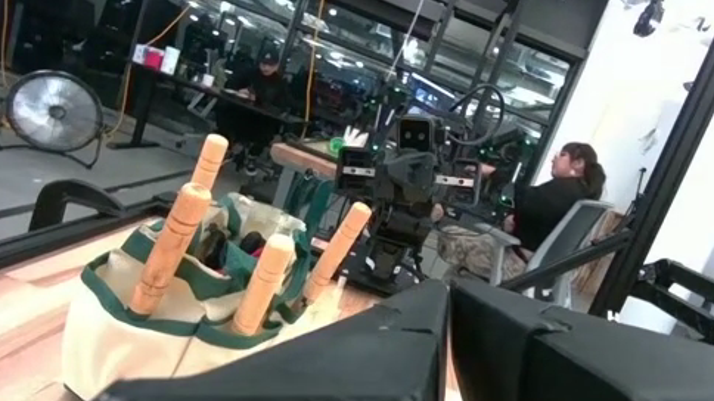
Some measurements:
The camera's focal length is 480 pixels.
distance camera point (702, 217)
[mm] Close to 3946 mm.
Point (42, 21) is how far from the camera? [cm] Point (42, 21) sits about 457.7 cm away.
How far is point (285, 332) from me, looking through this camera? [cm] Point (285, 332) sits about 37.9 cm away.
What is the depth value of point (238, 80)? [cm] Looks like 462.7 cm.
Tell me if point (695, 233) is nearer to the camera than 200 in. Yes.
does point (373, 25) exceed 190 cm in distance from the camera Yes.
